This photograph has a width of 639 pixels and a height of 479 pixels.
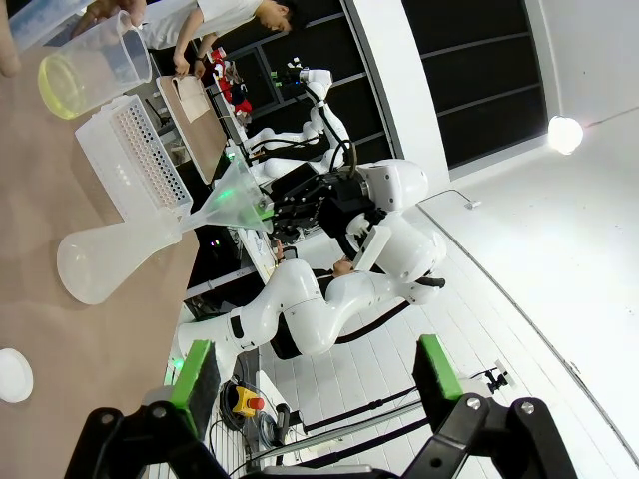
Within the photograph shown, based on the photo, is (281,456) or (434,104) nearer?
(281,456)

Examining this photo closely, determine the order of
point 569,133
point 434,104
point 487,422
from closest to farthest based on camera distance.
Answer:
point 487,422
point 569,133
point 434,104

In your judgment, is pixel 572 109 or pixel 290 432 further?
pixel 572 109

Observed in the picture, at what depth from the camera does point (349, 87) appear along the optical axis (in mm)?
4546

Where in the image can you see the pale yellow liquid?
(65, 85)

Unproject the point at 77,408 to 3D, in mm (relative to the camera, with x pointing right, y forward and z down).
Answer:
(-273, 314, 185)

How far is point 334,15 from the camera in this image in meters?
3.980

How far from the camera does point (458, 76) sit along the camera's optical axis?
4.512 metres

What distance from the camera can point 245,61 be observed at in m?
4.087

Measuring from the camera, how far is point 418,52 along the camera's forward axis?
13.962 feet

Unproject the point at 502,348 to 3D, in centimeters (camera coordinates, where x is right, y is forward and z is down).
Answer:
(157.5, 273.1, 88.3)

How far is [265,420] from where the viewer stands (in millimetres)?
1052

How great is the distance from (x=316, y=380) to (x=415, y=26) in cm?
445.2

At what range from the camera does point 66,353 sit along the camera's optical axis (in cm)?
33.8

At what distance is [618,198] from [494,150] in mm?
2243

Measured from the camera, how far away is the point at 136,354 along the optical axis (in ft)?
1.585

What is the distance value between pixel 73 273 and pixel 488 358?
3041 mm

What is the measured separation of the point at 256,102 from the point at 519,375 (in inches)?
166.79
